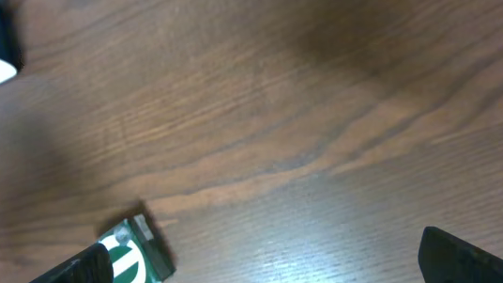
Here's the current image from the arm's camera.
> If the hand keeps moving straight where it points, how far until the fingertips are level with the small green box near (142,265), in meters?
0.121 m along the approach axis.
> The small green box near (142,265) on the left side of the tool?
Yes
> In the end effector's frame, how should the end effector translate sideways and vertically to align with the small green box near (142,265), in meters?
The gripper should go 0.097 m left and 0.124 m down.
